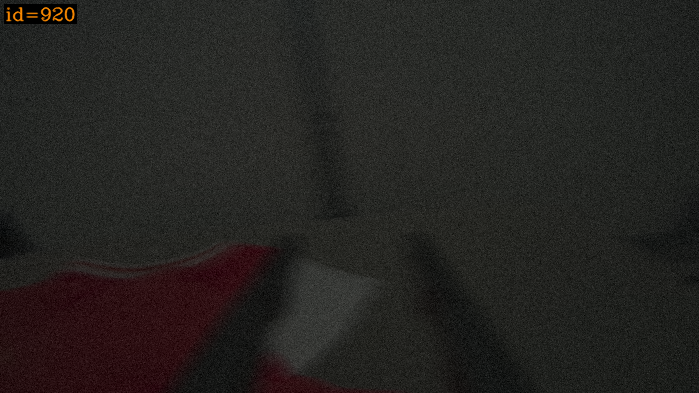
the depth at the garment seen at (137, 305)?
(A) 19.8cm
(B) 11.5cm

A

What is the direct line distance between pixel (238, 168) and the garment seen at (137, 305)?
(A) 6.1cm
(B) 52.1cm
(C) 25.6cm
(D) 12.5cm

B

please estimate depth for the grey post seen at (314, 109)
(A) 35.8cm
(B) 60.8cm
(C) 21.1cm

B

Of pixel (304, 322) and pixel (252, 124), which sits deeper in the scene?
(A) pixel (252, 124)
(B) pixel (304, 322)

A

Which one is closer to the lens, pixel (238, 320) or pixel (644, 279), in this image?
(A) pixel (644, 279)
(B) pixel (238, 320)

B

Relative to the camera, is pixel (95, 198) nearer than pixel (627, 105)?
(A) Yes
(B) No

B

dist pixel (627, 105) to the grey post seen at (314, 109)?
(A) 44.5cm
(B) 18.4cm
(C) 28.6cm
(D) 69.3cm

D

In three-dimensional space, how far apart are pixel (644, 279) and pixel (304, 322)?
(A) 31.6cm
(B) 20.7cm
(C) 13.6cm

A

